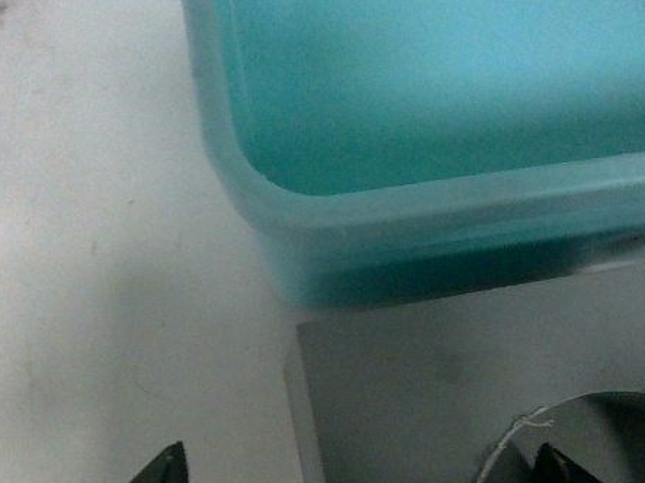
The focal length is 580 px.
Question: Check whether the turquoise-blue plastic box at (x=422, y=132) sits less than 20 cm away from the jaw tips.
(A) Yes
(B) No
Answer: (A)

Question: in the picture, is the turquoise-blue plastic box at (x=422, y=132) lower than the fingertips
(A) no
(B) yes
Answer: (A)

